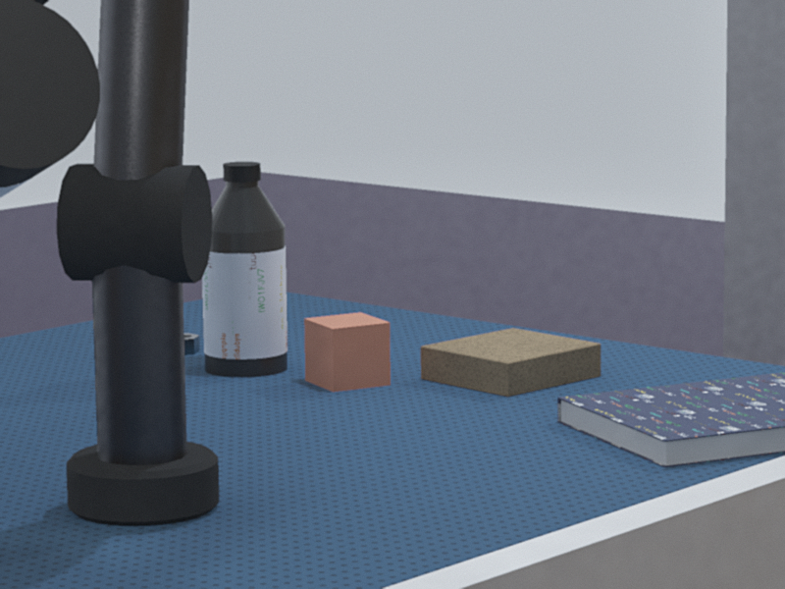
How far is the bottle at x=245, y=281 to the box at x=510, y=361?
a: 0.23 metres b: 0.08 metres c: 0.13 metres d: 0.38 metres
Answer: a
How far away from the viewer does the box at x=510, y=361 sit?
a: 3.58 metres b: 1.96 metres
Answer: b
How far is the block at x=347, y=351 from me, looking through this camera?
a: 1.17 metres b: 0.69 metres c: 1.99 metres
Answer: c
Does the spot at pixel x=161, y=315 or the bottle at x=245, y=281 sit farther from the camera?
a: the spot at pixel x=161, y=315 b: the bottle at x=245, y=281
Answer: b
